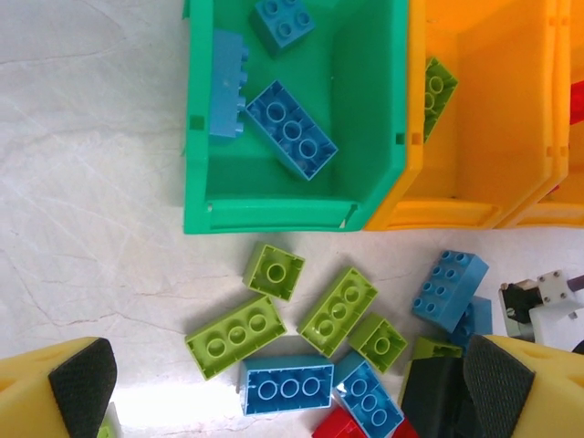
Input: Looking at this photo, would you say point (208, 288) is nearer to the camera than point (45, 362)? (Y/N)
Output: N
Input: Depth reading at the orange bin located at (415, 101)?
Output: around 0.203 meters
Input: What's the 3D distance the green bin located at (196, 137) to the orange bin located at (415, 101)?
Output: around 0.124 meters
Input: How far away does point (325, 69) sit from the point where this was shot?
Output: around 0.269 meters
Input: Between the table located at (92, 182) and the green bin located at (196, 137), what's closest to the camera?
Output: the green bin
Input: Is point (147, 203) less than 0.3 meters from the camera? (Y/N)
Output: Y
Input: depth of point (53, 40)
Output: around 0.214 meters
